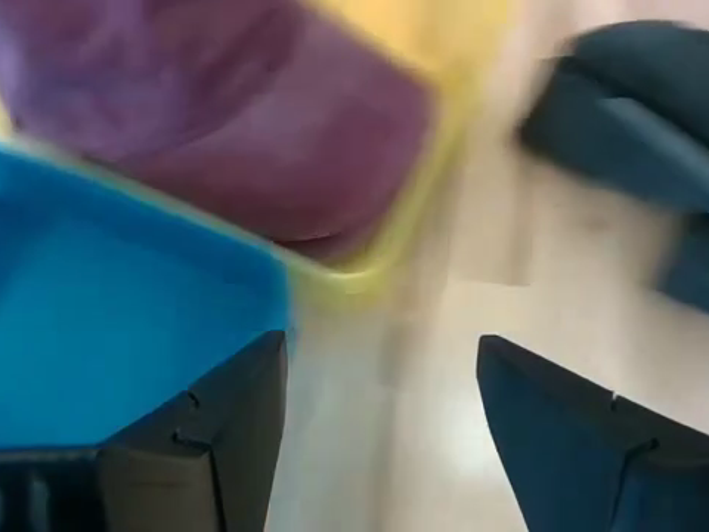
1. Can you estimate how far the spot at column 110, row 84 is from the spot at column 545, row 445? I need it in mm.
Close to 222 mm.
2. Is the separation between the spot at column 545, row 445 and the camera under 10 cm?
yes
